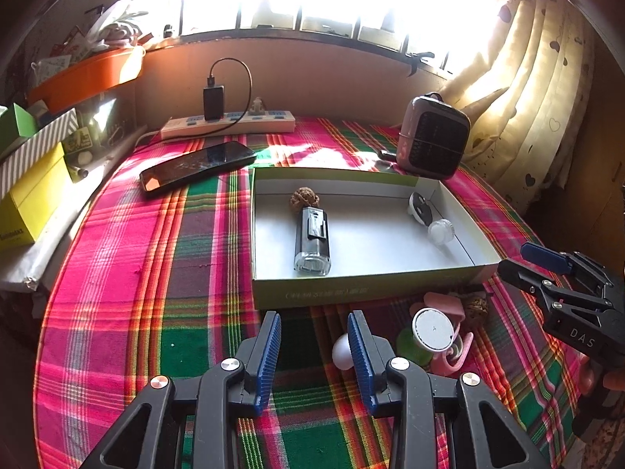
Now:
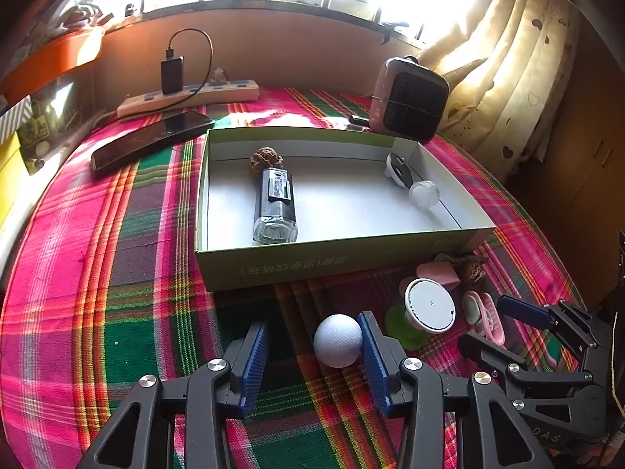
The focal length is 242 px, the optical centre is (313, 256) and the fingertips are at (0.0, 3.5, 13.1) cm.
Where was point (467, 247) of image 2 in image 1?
[474, 281]
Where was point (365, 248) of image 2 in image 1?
[385, 282]
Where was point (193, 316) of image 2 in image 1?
[242, 328]
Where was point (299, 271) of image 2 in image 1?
[331, 298]
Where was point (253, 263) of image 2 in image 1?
[295, 290]
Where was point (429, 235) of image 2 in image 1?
[439, 271]
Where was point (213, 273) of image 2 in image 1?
[264, 296]
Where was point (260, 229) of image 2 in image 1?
[301, 262]
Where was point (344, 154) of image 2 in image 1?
[372, 192]
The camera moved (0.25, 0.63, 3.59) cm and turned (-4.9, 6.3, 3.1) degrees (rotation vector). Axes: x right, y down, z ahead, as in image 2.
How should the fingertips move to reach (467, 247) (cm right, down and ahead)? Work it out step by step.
Match in image 1: (474, 281)
Lens distortion: too large to triangulate
Depth ≈ 18.6 cm
Right of the camera ≈ 13.9 cm
Down from the camera ≈ -0.8 cm
Offset = (right, down, depth) - fingertips = (13.9, -0.8, 18.6) - (0.0, 3.5, 13.1) = (13.9, -4.3, 5.5) cm
Would closing now pinch that exact spot? no
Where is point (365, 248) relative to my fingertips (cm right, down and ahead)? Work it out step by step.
Match in image 1: (385, 282)
Lens distortion: small
Corrected for the turn = (385, 282) rotated by (4.9, -6.3, -3.1) degrees = (357, 258)
Disparity in y = 258 - 248 = 10 px
Pixels from centre = 258 - 256 = 2 px
Depth = (focal length × move down - pixels from centre × move ahead) / disparity = (242 × 0.63 - 2 × 3.59) / 10 = (152.46 - 7.18) / 10 = 145.28 / 10 = 14.5 cm
Right of the camera = (x - centre x) × depth / focal length = (365 - 313) × 14.5 / 242 = 3.1 cm
Down from the camera = (y - centre y) × depth / focal length = (248 - 256) × 14.5 / 242 = -0.5 cm
Offset = (right, down, depth) - fingertips = (3.1, -0.5, 14.5) - (0.0, 3.5, 13.1) = (3.1, -4.0, 1.4) cm
Would closing now pinch that exact spot? no
